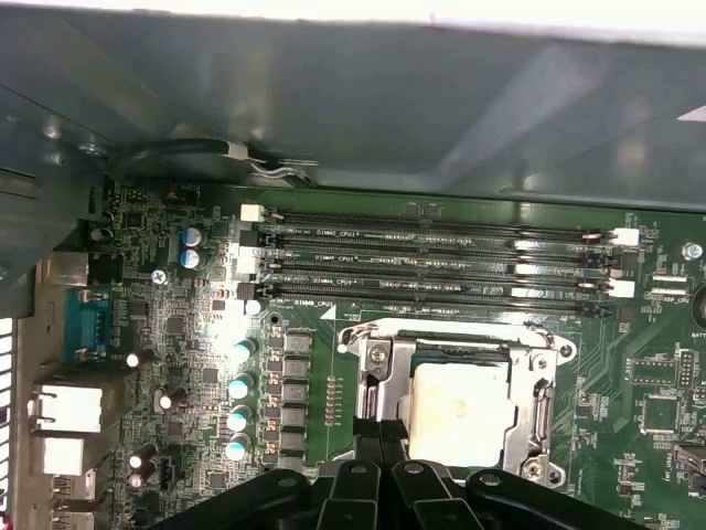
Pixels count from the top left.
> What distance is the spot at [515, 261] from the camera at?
187 millimeters
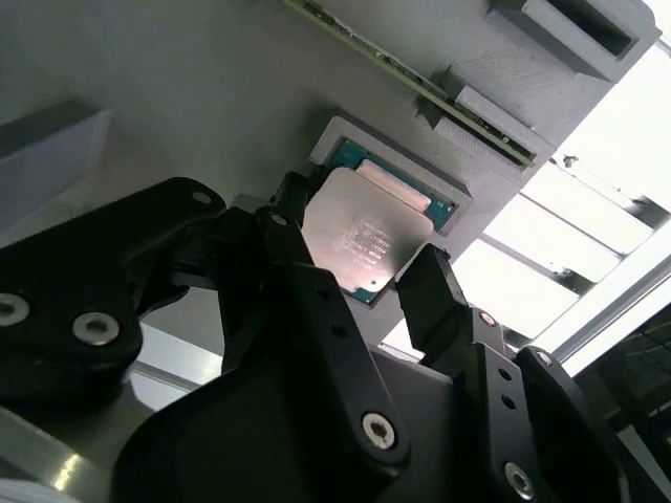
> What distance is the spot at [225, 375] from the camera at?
71 millimeters
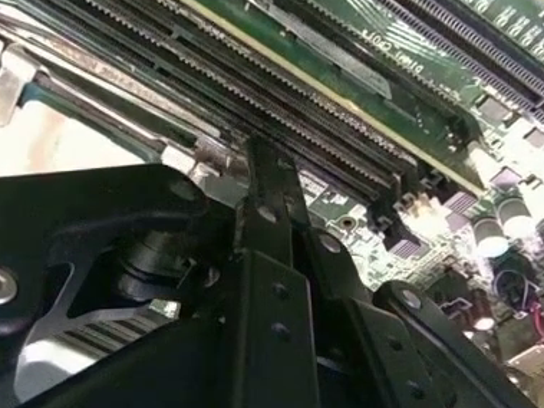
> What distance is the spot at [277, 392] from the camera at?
70 millimeters
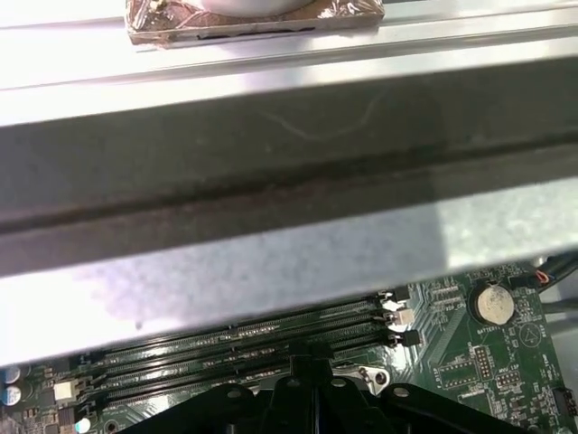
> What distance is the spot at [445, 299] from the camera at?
186 millimeters
